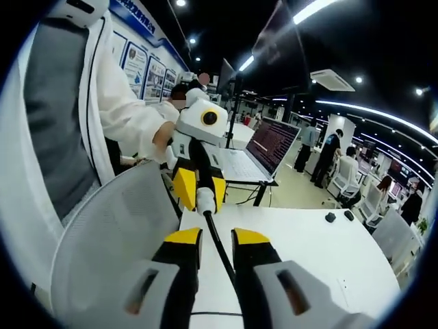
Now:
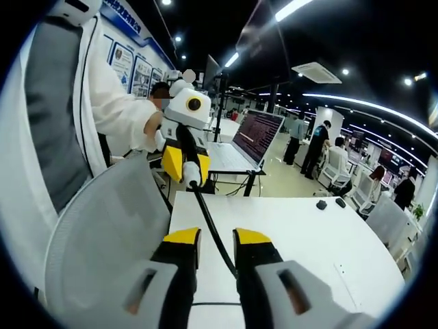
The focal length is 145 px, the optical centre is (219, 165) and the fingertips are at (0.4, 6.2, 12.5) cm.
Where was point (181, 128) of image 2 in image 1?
[194, 143]
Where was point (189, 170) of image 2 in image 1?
[203, 197]
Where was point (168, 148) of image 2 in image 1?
[180, 170]
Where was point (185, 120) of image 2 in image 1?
[199, 135]
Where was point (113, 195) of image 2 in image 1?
[121, 203]
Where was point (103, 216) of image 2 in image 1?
[110, 225]
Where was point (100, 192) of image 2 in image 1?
[108, 201]
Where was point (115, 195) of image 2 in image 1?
[123, 203]
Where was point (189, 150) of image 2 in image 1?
[203, 169]
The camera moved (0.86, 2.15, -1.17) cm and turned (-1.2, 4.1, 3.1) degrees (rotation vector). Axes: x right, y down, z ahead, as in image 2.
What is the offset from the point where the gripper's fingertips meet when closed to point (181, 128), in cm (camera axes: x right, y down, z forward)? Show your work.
In image 1: (194, 143)
Lens distortion: too large to triangulate
Depth ≈ 23.0 cm
Right of the camera ≈ -6.4 cm
Down from the camera ≈ -6.2 cm
Offset = (right, down, depth) - fingertips = (-6.4, -6.2, 23.0) - (0.4, 6.2, 12.5) = (-6.8, -12.4, 10.5) cm
Would the fingertips close on that exact spot? no
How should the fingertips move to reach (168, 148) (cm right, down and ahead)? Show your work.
In image 1: (180, 170)
Lens distortion: too large to triangulate
Depth ≈ 18.5 cm
Right of the camera ≈ -6.8 cm
Down from the camera ≈ -2.4 cm
Offset = (right, down, depth) - fingertips = (-6.8, -2.4, 18.5) - (0.4, 6.2, 12.5) = (-7.2, -8.6, 6.0) cm
Would the fingertips close on that exact spot? no
